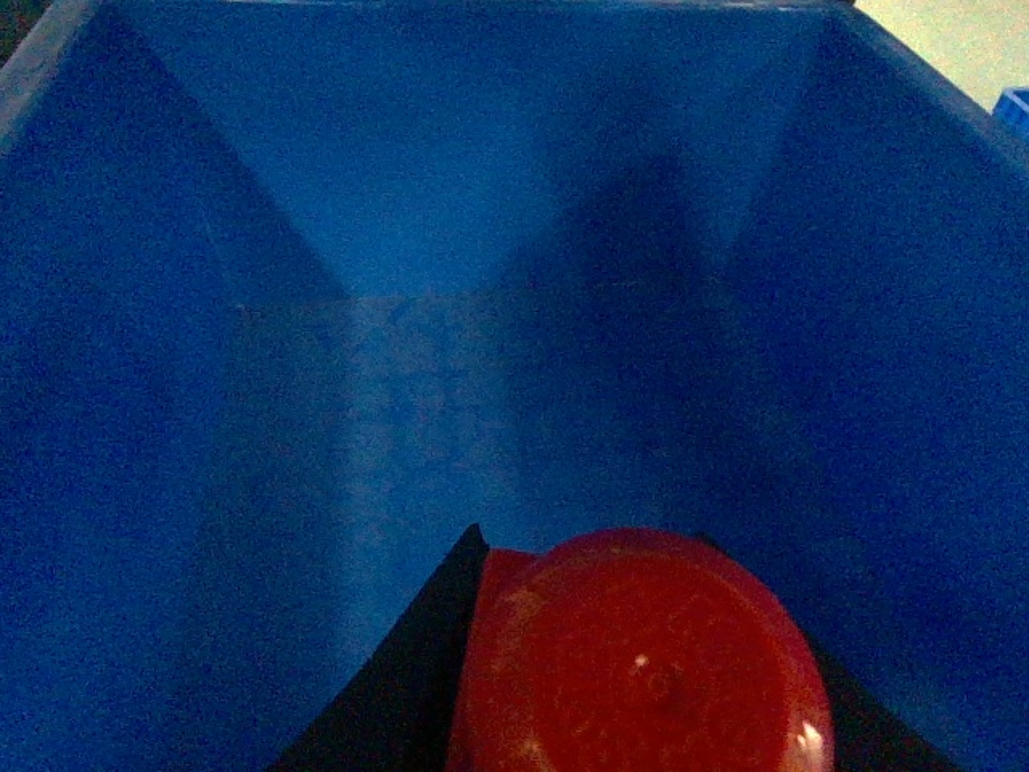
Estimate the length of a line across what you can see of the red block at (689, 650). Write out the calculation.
True size ≈ 3.5 cm
Endpoints: (468, 650), (811, 650)
Size in pixels = 811 − 468 = 343 px
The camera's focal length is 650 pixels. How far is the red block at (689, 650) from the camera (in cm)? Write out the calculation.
Depth = focal length × true size / size in pixels = 650 × 3.5 / 343 = 6.6 cm
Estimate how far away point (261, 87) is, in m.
0.30
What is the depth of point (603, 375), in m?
0.38
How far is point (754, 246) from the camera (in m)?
0.38
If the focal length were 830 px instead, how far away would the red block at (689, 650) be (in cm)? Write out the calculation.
Depth = focal length × true size / size in pixels = 830 × 3.5 / 343 = 8.5 cm
